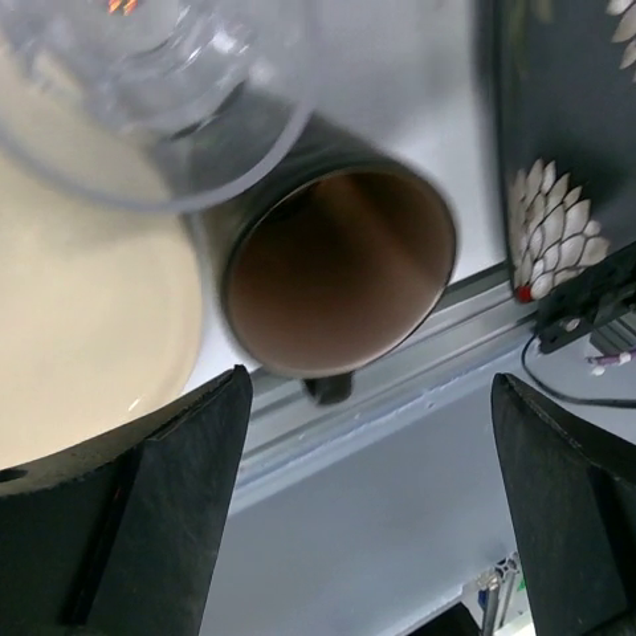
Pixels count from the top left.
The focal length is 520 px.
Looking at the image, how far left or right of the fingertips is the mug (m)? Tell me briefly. 0.014 m left to line up with the mug.
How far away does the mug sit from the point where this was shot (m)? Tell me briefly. Maybe 0.177 m.
